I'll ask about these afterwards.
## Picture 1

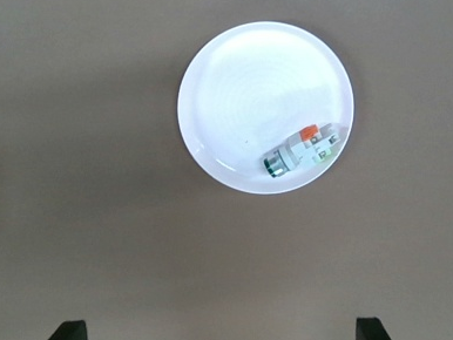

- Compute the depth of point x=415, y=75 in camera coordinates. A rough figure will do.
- 453 millimeters.
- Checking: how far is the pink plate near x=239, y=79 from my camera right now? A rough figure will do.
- 458 millimeters.
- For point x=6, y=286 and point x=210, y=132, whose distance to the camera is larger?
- Point x=6, y=286.
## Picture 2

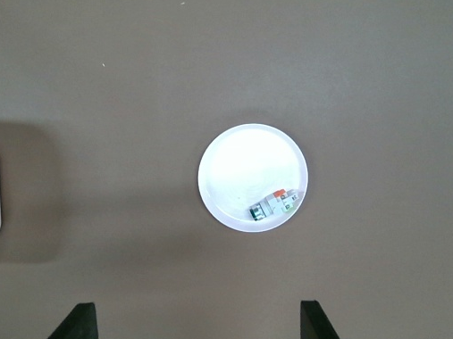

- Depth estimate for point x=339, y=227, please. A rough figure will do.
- 596 millimeters.
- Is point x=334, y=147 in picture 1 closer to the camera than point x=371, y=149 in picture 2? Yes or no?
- Yes.
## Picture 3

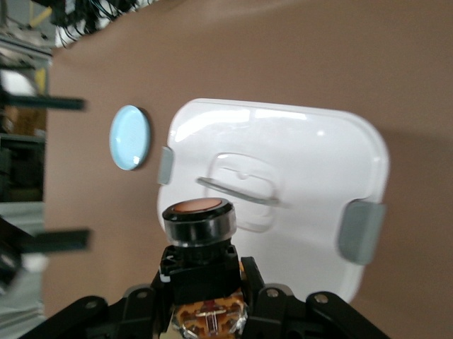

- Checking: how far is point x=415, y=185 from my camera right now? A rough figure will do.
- 369 millimeters.
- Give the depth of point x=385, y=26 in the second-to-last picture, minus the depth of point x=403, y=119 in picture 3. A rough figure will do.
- 183 millimeters.
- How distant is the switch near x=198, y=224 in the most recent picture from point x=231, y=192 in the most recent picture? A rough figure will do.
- 249 millimeters.
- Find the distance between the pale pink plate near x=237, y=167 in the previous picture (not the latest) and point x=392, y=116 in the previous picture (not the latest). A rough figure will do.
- 269 millimeters.
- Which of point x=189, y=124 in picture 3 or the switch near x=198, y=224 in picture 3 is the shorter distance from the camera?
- The switch near x=198, y=224 in picture 3.
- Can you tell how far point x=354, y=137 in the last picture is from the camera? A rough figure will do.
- 282 millimeters.
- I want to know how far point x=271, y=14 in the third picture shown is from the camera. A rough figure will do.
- 518 millimeters.
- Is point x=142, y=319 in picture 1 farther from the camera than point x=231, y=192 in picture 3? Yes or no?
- Yes.
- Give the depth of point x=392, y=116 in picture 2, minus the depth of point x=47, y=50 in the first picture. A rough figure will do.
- 95 millimeters.
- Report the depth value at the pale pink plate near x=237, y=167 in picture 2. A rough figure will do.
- 577 millimeters.
